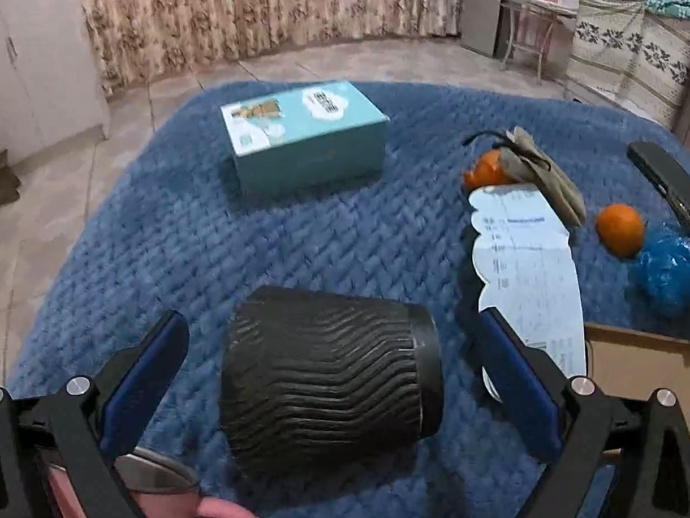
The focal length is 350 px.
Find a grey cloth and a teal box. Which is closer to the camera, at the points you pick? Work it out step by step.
Grey cloth: at (544, 181), depth: about 20.1 cm
Teal box: at (307, 136), depth: about 22.8 cm
Depths: 20.1 < 22.8
Closer: grey cloth
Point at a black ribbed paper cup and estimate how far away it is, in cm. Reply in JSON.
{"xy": [330, 365], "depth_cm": 10.4}
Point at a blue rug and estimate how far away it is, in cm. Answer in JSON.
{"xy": [194, 240], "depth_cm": 21.6}
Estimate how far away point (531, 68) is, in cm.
216.7
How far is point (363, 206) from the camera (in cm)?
24.2
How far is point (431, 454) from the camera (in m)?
0.12
